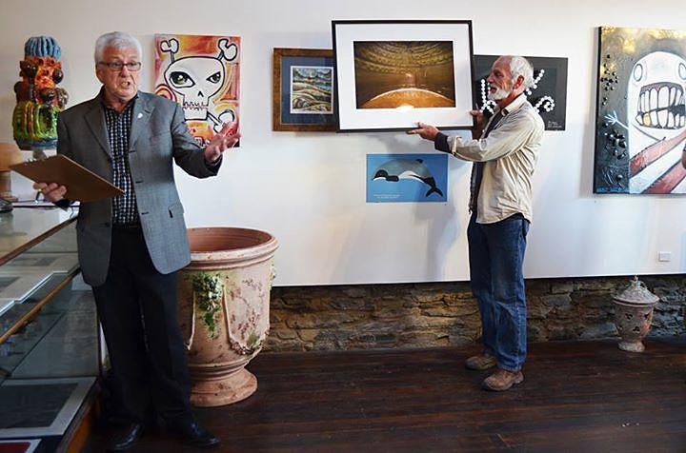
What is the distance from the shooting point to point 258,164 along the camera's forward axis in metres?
3.25

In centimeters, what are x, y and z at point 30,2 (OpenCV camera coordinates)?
(-152, -109, 296)

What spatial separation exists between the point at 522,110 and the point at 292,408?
1.77 metres

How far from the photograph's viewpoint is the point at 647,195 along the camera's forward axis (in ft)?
11.9

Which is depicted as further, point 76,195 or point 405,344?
point 405,344

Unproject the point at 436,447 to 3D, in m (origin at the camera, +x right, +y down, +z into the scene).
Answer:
(0.38, 0.90, 2.48)

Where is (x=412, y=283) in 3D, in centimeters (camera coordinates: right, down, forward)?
(40, 33, 351)

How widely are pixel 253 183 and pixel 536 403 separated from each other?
180 cm

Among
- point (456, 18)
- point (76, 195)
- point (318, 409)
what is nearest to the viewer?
point (76, 195)

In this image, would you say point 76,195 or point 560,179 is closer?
point 76,195

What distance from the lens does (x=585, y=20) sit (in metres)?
3.41

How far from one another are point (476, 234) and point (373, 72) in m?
0.99

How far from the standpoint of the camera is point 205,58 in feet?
10.2

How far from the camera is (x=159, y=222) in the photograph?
2289 millimetres

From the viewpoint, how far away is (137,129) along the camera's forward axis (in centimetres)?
225

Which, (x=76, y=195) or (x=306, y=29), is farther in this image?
(x=306, y=29)

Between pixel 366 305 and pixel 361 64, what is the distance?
1.35m

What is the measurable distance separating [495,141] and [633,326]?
153 centimetres

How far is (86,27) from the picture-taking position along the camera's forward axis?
3016 millimetres

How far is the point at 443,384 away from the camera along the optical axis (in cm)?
309

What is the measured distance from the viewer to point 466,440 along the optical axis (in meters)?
2.54

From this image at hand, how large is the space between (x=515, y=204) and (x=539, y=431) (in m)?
1.03

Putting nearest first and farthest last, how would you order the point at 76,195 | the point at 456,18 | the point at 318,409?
the point at 76,195 → the point at 318,409 → the point at 456,18
